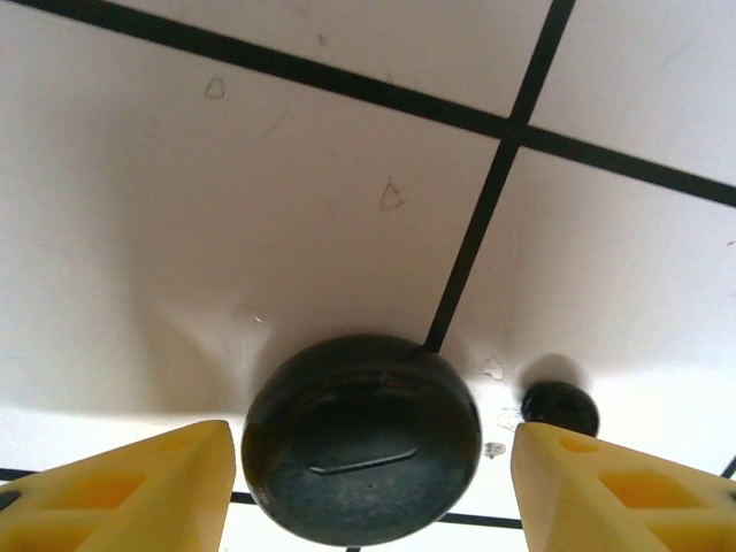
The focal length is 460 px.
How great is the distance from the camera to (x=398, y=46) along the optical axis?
74mm

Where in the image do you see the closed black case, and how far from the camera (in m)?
(362, 437), 0.084 m

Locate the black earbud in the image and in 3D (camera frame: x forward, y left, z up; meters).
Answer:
(560, 408), at (0.103, -0.044, -0.030)

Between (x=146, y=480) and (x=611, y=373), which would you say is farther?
(x=611, y=373)

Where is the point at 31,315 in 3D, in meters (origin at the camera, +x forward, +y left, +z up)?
(0.088, 0.065, -0.007)

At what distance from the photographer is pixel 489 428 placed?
0.369ft

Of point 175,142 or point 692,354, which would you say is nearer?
point 175,142

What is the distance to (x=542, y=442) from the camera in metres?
0.081

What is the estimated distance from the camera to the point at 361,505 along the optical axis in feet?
0.298

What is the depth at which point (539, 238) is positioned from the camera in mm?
91

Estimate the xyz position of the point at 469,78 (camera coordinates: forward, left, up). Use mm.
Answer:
(77, -18, 34)

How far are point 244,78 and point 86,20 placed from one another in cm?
2.4

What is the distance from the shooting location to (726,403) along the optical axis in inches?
4.60

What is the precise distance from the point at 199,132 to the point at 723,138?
97 mm

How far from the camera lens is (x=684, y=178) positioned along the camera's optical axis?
0.089m

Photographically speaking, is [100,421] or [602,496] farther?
[100,421]

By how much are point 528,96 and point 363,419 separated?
65 millimetres

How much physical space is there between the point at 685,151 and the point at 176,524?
0.366 ft

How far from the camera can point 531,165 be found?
8.5 cm
